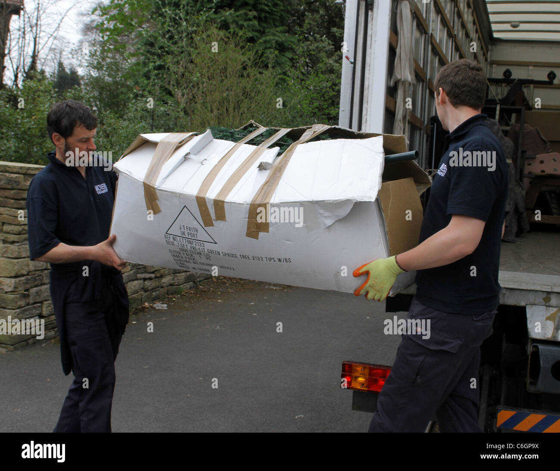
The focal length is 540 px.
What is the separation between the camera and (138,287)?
6207 millimetres

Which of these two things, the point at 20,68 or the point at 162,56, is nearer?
the point at 162,56

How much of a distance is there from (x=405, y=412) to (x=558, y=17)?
9009 mm

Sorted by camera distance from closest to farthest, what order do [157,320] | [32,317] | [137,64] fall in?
[32,317] → [157,320] → [137,64]

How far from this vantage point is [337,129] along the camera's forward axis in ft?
8.09

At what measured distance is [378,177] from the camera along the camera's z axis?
196cm

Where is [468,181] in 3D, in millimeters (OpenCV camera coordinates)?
(679, -194, 1925)

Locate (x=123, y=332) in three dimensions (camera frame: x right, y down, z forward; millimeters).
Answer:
(-826, 514, 2826)

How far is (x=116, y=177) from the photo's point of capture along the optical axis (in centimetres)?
289

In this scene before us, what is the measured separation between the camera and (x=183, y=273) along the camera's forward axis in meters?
7.17

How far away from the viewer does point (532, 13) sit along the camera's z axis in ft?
29.2

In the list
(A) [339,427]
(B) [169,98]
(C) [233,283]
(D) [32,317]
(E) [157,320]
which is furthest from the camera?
(B) [169,98]

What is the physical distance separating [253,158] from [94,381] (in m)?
1.29

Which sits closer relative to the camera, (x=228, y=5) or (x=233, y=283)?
(x=233, y=283)

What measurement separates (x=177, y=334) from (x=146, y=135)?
3.58m

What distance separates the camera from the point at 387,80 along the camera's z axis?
11.1 ft

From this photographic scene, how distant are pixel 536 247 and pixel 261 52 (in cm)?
1114

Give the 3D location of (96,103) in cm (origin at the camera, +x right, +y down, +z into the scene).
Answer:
(-573, -412, 1673)

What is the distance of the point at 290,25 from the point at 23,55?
28.1ft

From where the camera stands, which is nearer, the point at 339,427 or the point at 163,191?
the point at 163,191

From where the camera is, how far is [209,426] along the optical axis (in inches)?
144

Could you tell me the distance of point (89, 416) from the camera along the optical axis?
2.51 metres

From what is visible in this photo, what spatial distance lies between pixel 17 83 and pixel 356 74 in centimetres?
1572
